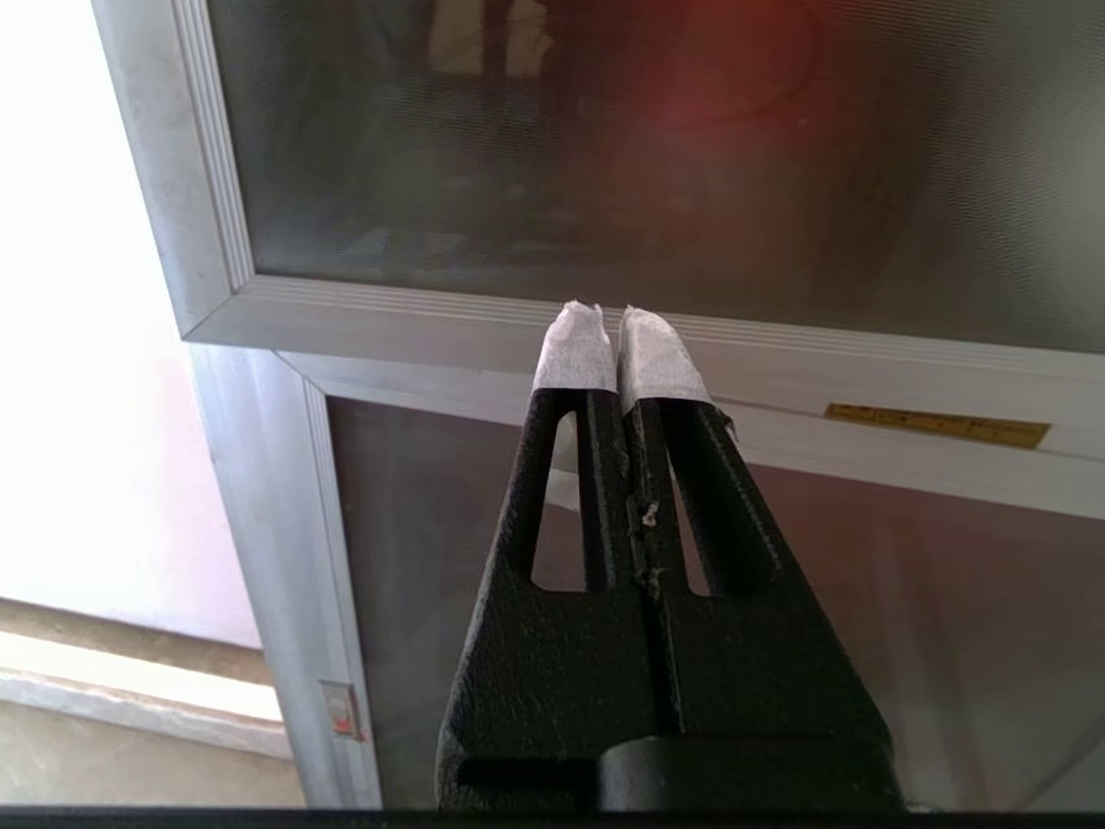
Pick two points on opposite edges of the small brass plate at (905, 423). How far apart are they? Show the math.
True span ~ 9.9 cm
Edges: (823, 416), (1045, 437)
Apparent span = sqrt((1045 - 823)**2 + (437 - 416)**2) = 223 px
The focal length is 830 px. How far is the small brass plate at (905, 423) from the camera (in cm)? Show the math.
Distance from the camera = focal length * true span / apparent span = 830 * 9.9 / 223 = 36.8 cm
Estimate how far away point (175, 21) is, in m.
0.329
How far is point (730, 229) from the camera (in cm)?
35.8
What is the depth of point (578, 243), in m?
0.379
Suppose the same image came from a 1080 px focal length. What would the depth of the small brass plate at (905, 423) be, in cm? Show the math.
Distance from the camera = focal length * true span / apparent span = 1080 * 9.9 / 223 = 47.9 cm
